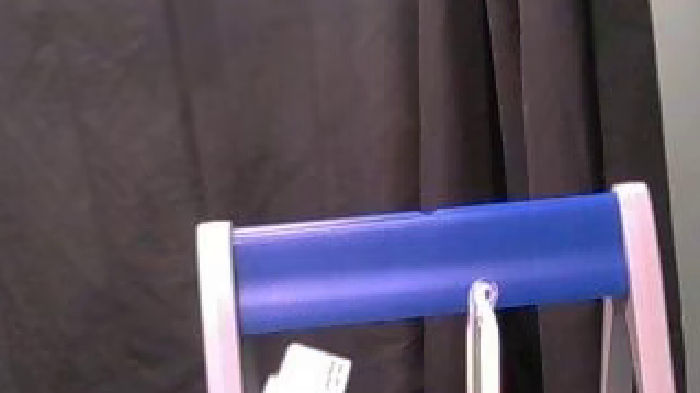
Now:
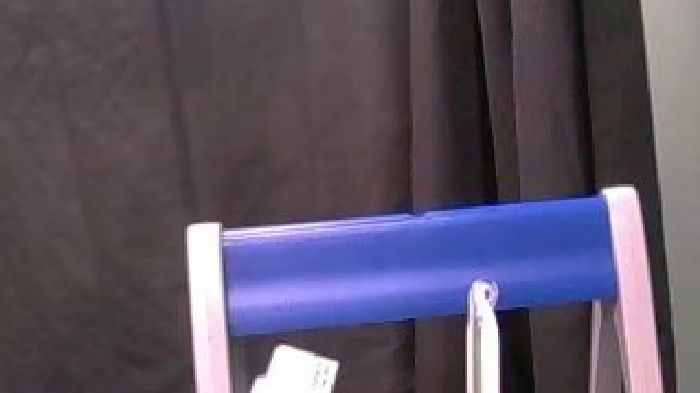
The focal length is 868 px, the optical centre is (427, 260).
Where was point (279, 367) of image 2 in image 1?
[292, 366]
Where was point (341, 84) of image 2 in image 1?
[349, 82]
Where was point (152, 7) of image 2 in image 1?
[160, 6]
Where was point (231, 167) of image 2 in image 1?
[239, 166]
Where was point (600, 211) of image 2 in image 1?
[611, 208]
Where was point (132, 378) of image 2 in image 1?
[141, 377]
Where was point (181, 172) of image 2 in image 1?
[189, 170]
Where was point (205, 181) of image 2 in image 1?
[214, 179]
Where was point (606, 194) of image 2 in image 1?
[617, 191]
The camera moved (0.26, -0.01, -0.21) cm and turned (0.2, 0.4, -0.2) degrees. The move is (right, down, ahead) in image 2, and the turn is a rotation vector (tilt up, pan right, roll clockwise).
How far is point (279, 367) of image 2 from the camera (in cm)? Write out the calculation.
Same point in image 1: (292, 366)
Lens distortion: small
Without the rotation = (292, 366) rotated by (-0.2, -0.4, 0.2) degrees = (285, 369)
Parallax in x = 285 − 279 = 6 px, too small to triangulate
Depth ≈ 30.6 cm
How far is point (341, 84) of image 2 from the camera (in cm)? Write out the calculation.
Same point in image 1: (349, 82)
Lens distortion: small
Without the rotation = (349, 82) rotated by (-0.2, -0.4, 0.2) degrees = (344, 85)
Parallax in x = 344 − 341 = 3 px, too small to triangulate
Depth ≈ 118.6 cm
